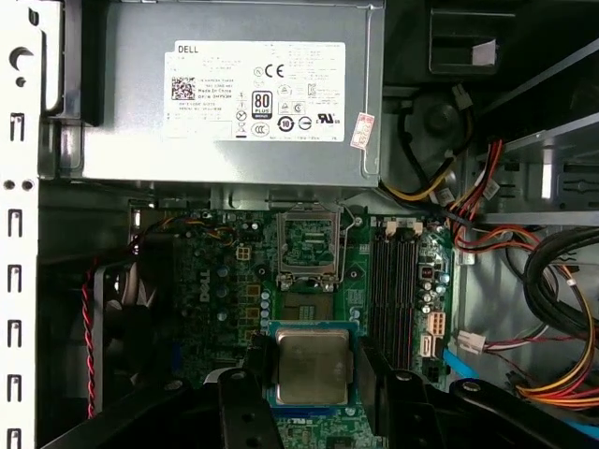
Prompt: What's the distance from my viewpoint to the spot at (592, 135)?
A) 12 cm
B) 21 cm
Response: B) 21 cm

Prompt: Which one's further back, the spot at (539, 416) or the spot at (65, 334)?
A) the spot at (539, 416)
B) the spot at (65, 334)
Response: B) the spot at (65, 334)

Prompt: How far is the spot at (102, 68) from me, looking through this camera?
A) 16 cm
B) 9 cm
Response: A) 16 cm

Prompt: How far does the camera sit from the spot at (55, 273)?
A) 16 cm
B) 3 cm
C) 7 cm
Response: A) 16 cm

